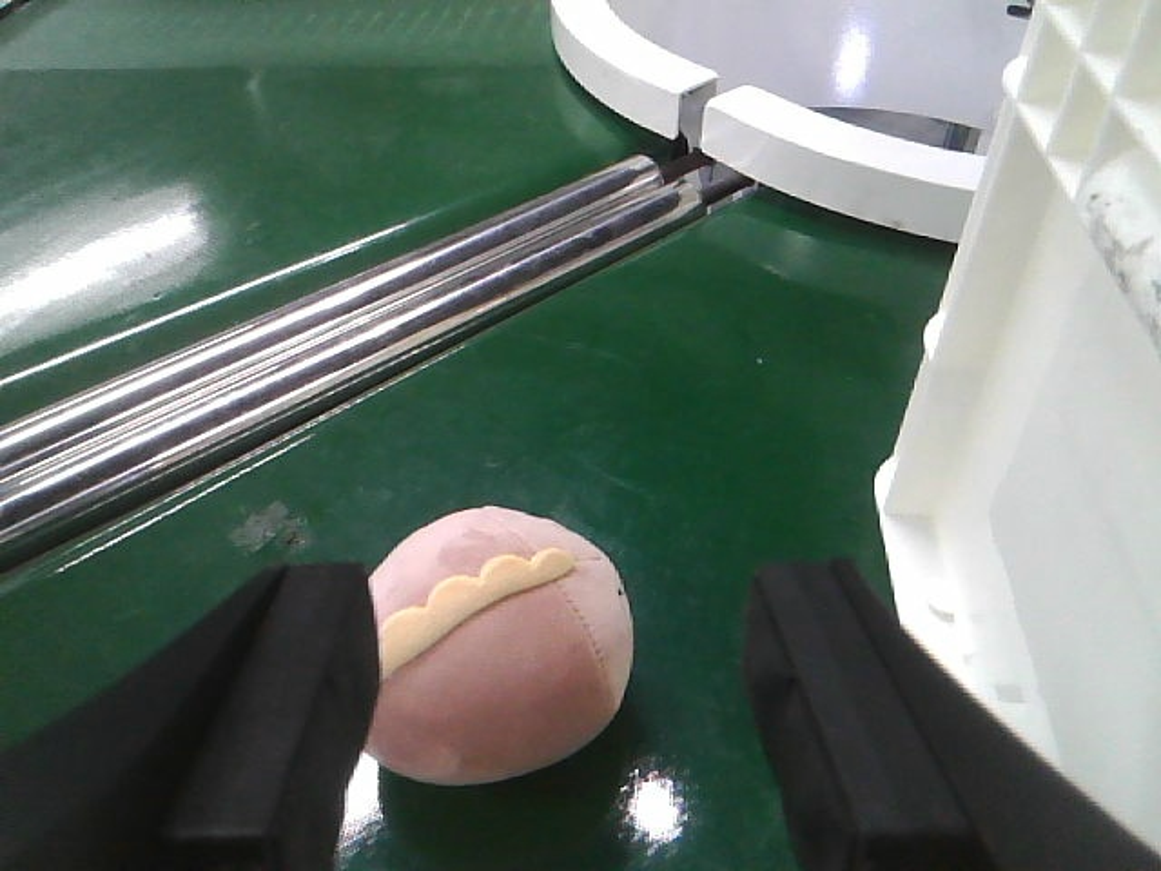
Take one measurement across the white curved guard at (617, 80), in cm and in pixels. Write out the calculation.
Actual size ≈ 4.9 cm
Edges: (603, 103), (645, 39)
Size in the image = √((645 - 603)² + (103 - 39)²) = 77 px
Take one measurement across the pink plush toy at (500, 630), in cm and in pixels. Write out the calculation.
Actual size ≈ 7.7 cm
Edges: (498, 778), (503, 508)
Size in the image = √((503 - 498)² + (778 - 508)²) = 270 px
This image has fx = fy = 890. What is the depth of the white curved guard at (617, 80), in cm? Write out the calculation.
Depth = focal length × actual size / size in the image = 890 × 4.9 / 77 = 56.6 cm
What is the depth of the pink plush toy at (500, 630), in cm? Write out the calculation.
Depth = focal length × actual size / size in the image = 890 × 7.7 / 270 = 25.4 cm
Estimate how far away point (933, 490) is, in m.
0.330
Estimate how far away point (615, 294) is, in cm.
47.2
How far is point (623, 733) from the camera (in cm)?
29.6
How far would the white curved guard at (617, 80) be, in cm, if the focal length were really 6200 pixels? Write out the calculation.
Depth = focal length × actual size / size in the image = 6200 × 4.9 / 77 = 394.5 cm
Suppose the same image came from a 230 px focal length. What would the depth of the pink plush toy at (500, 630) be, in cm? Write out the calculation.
Depth = focal length × actual size / size in the image = 230 × 7.7 / 270 = 6.6 cm
